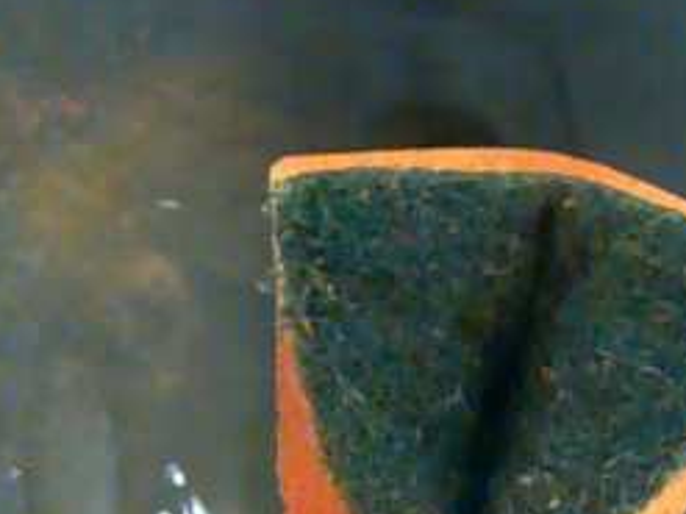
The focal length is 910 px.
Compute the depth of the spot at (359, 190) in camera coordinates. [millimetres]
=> 86 millimetres
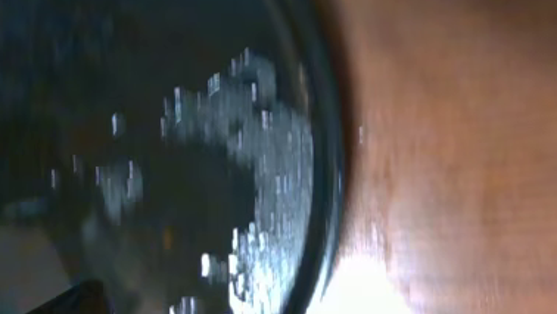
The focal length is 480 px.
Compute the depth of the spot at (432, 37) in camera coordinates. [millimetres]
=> 203 millimetres
